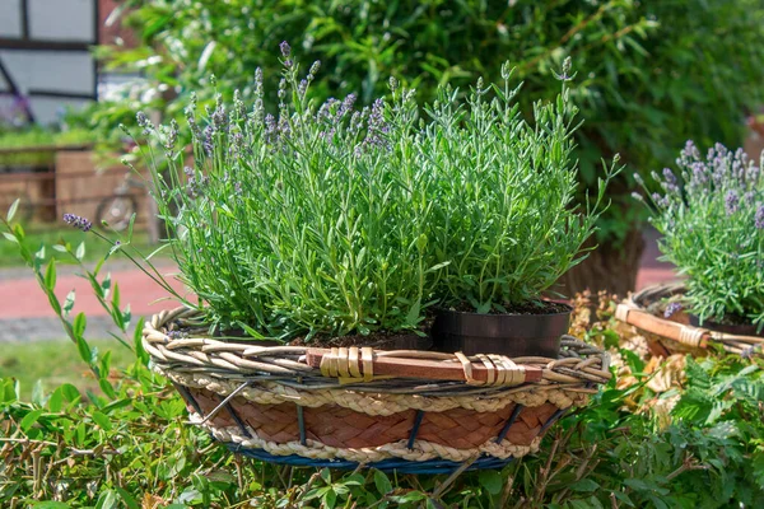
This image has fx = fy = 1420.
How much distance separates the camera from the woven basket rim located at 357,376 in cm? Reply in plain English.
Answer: The depth of the woven basket rim located at 357,376 is 128 centimeters.
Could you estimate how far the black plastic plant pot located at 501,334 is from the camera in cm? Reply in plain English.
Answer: The black plastic plant pot located at 501,334 lies at roughly 138 centimeters from the camera.
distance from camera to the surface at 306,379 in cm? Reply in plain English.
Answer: The range from the camera to the surface at 306,379 is 131 centimeters.
